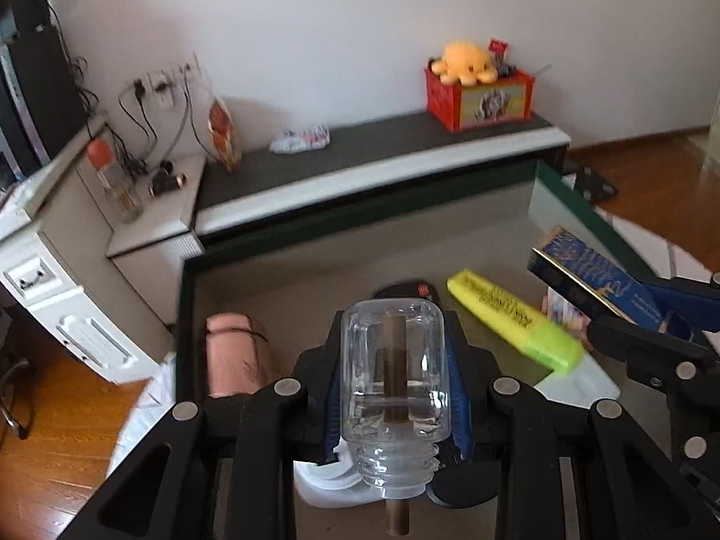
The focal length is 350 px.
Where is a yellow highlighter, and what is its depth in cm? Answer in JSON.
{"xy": [495, 307], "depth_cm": 20.2}
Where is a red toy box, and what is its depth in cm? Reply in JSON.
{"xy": [461, 107], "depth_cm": 100.3}
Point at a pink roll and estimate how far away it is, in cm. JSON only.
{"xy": [240, 365], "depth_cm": 16.2}
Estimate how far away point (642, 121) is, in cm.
163.9
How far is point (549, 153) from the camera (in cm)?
103.1
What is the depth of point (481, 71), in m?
0.95
